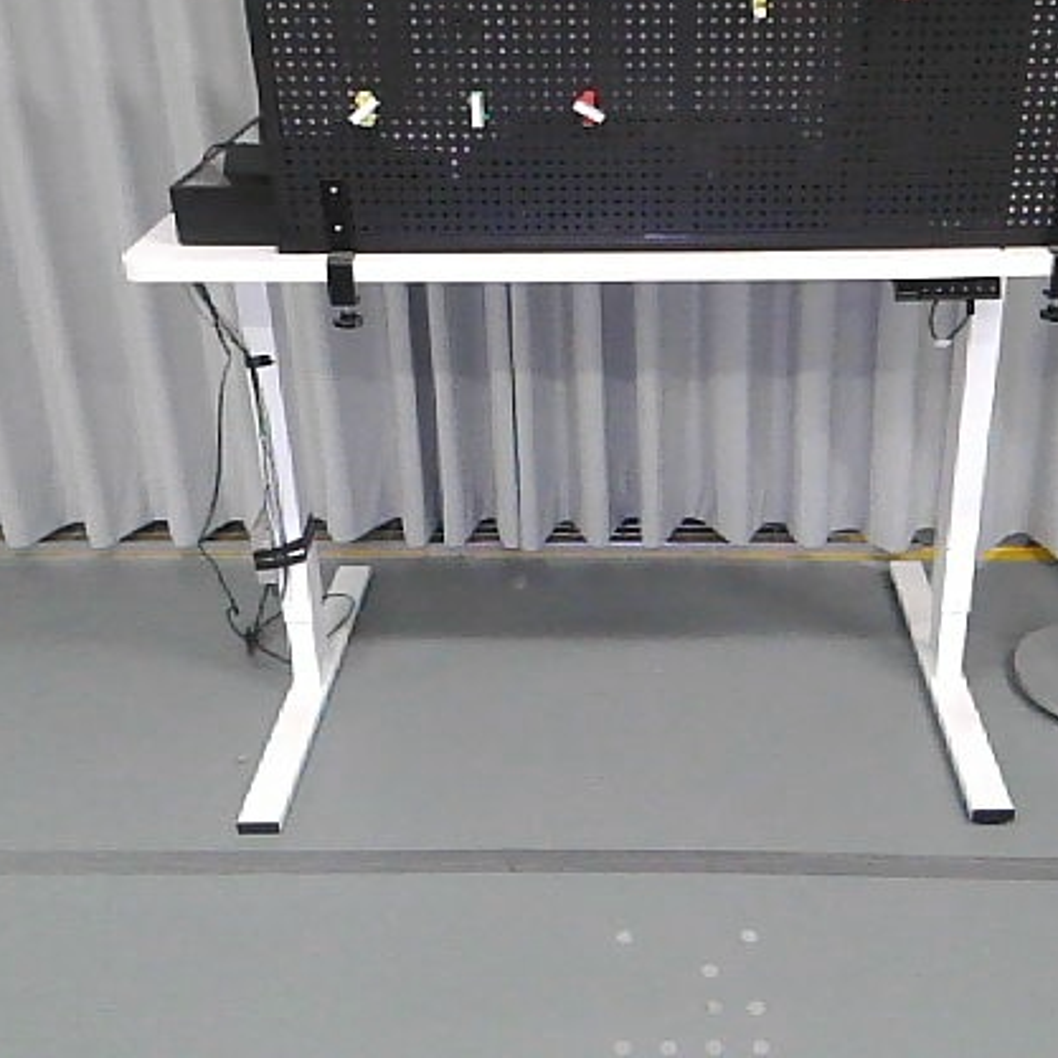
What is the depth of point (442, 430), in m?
2.34
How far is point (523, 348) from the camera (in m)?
2.27
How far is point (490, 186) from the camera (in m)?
1.45
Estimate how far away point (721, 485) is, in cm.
242.8
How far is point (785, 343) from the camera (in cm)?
231.1
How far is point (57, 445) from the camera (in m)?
2.46
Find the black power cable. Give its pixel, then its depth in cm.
(290, 541), 195.4 cm
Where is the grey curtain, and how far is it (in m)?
(41, 29), 2.120 m
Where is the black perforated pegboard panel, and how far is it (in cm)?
(503, 46), 141.2 cm
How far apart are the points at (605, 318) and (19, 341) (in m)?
1.11
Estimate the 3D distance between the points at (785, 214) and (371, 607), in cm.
121.7
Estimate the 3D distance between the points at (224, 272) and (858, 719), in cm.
121.0
